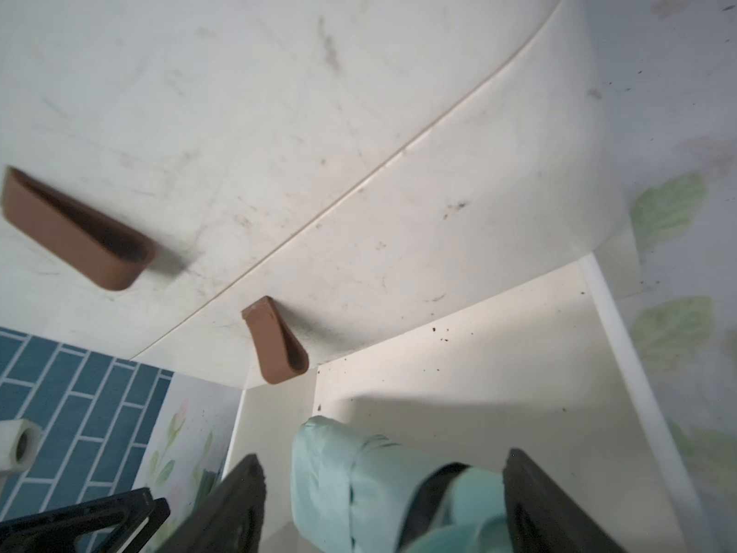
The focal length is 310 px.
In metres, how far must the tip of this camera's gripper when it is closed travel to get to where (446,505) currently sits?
0.046

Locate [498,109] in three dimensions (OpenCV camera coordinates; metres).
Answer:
(0.031, -0.036, 0.074)

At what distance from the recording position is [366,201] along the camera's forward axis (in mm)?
93

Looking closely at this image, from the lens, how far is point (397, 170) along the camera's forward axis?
0.085 metres

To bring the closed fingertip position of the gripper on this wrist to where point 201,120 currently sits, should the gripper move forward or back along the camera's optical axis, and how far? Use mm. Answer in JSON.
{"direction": "back", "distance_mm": 19}

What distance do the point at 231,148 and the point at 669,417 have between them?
0.644ft

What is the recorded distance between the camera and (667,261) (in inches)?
6.18

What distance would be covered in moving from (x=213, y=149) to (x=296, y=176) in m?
0.021

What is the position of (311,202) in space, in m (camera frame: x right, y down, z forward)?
(-0.017, -0.020, 0.093)

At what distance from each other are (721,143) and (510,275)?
0.503 ft

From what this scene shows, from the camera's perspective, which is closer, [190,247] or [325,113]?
[325,113]

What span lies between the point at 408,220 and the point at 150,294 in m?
0.111

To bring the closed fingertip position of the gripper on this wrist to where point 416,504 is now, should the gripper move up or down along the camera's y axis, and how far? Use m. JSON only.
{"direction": "down", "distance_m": 0.034}

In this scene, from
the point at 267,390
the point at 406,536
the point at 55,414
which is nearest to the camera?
the point at 406,536

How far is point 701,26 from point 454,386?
268mm

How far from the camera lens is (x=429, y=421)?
0.204 m

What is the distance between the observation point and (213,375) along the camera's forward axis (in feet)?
0.703

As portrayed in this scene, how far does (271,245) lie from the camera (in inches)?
4.22

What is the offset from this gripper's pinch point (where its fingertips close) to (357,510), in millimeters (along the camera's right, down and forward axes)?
(-7, 49, 50)

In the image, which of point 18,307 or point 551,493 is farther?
point 18,307

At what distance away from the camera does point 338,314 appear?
144 millimetres

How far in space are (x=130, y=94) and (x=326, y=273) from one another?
0.072 meters

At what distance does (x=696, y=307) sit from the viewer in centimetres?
14.2

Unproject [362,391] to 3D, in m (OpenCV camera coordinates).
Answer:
(-0.005, 0.090, 0.256)

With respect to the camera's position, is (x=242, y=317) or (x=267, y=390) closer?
(x=242, y=317)

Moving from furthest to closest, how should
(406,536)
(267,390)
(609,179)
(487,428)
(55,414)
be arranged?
(55,414), (267,390), (487,428), (406,536), (609,179)

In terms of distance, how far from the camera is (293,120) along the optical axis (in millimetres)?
75
